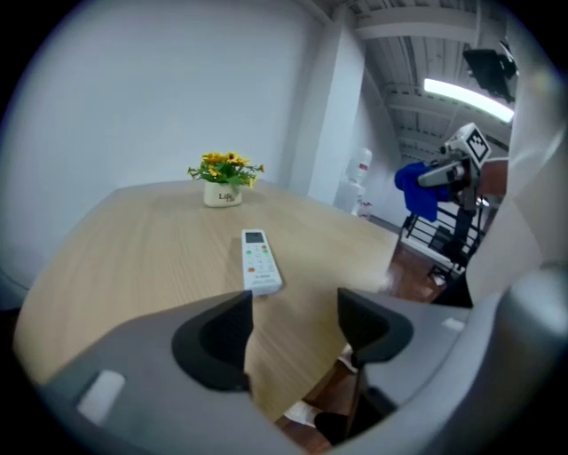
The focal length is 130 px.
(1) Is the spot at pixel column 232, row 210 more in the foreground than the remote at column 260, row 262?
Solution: no
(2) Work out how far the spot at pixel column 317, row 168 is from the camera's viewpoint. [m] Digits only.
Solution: 1.01
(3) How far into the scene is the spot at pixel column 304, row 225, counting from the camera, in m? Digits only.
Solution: 0.36
